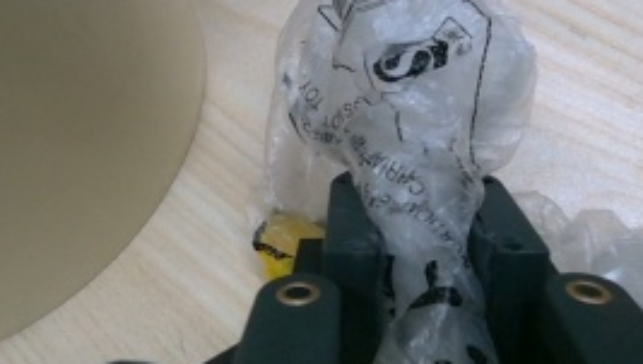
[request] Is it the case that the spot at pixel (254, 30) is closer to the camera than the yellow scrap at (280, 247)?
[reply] nope
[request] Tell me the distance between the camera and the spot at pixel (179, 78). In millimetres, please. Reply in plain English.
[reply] 125 mm.
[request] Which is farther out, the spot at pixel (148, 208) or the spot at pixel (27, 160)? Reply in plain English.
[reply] The spot at pixel (148, 208), I'd say.
